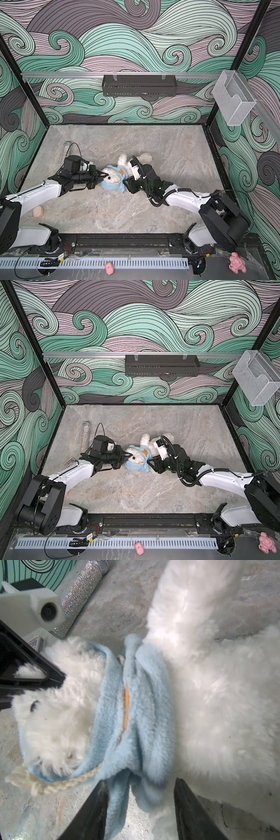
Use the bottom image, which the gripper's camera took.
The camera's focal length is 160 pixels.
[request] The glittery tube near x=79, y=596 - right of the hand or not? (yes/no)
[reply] no
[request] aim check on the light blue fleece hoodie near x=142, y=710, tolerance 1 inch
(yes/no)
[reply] no
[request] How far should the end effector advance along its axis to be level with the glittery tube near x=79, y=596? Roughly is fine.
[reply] About 37 centimeters, forward only.
